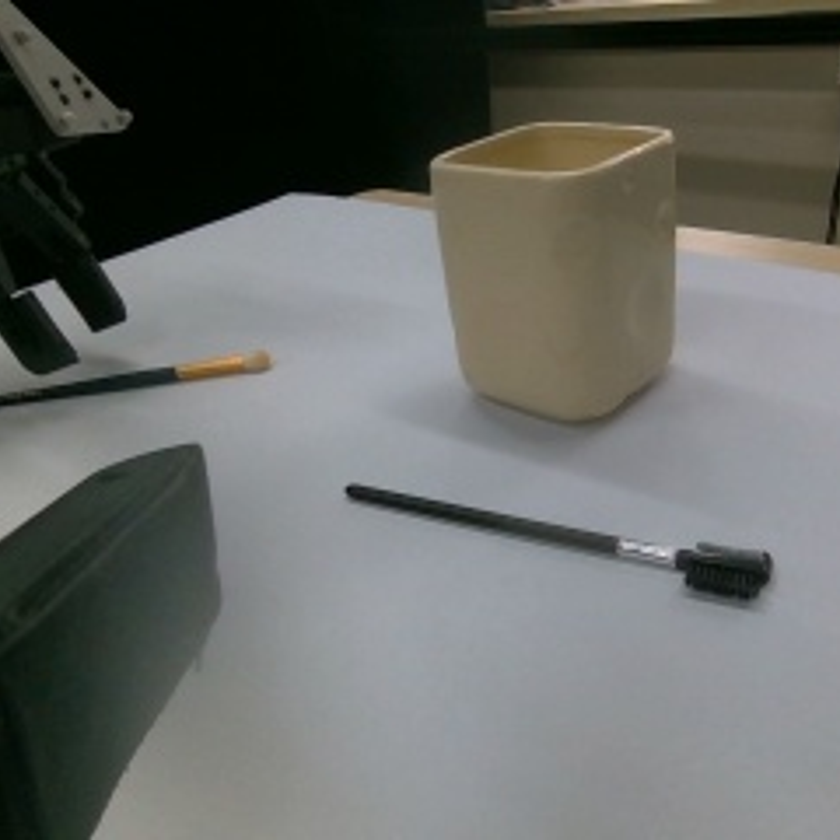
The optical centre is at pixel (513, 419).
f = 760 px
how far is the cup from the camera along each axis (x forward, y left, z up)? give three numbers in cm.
(28.6, -1.8, 5.8)
